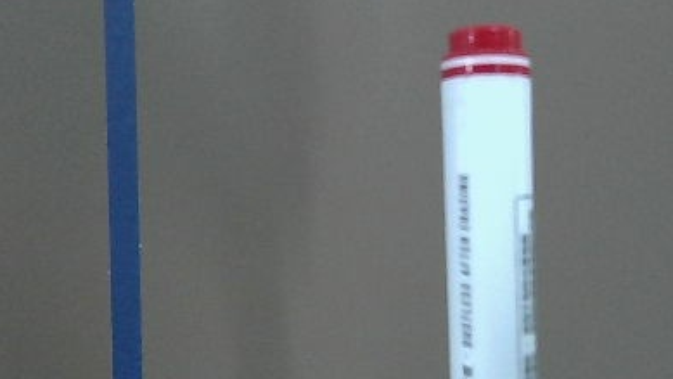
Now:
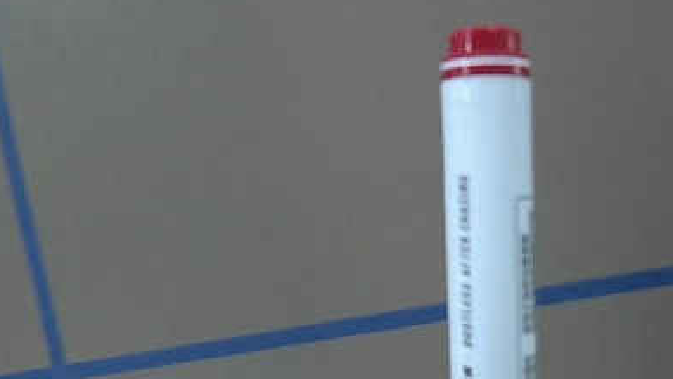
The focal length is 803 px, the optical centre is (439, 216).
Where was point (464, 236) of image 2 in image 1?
moved
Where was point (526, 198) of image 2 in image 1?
moved
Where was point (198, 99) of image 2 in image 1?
out of view
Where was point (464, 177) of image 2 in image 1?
moved
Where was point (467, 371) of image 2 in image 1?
moved
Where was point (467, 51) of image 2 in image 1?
moved
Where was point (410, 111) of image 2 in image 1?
out of view
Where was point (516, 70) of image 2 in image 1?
moved
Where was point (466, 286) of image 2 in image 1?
moved
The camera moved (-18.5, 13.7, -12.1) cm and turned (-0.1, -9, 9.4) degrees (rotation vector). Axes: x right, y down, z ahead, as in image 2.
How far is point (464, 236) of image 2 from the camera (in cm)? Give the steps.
In image 1: it moved, so can't triangulate
Depth ≈ 12.4 cm
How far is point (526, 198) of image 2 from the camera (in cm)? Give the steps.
In image 1: it moved, so can't triangulate
Depth ≈ 12.6 cm
